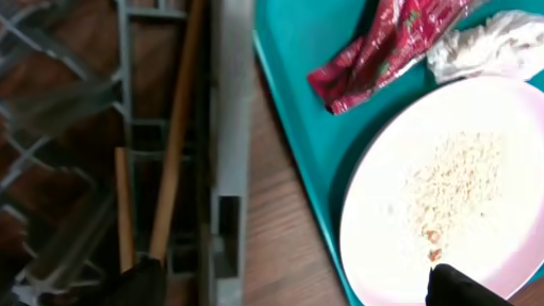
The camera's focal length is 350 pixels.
If every pixel's x were replaced by width minus x, which side would the crumb-strewn round white plate at column 467, row 196 land on, right or left?
left

Which vertical line of a 3x3 composition grid lies farther from the shiny red wrapper: right or left?
left

Hit the crumb-strewn round white plate at column 467, row 196 from its right side, as seen in the image: would it move toward the picture's middle?
yes

With pixel x growing to the right, is the gripper's x-coordinate smaller or larger than the shiny red wrapper's in the camera image?
smaller

